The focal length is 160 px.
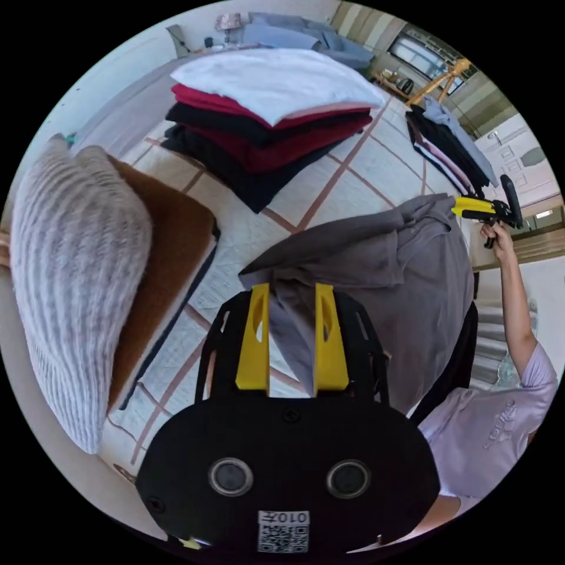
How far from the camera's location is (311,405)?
4.9 cm

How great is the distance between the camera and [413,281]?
0.266m

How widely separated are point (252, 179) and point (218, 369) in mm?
250

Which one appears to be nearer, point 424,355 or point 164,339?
point 164,339

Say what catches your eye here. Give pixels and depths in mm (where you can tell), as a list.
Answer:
- knit sweater (70, 282)
- brown short sleeve shirt (376, 276): 247 mm

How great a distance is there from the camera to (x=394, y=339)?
0.829 feet

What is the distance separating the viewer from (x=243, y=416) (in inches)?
1.78

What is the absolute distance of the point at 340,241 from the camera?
0.817 feet

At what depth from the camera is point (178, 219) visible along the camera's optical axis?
13.2 cm

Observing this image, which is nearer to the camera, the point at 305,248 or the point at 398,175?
the point at 305,248

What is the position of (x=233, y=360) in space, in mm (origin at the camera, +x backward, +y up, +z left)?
(-70, -33, 24)

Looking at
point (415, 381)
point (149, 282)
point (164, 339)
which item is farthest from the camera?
point (415, 381)

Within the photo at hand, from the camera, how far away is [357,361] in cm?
6.8

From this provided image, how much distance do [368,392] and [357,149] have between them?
17.66 inches

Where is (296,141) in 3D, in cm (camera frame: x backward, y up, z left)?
(-17.3, 20.2, -1.6)

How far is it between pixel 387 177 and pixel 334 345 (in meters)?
0.410

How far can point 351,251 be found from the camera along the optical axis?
0.243m

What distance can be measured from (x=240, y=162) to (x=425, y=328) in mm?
456
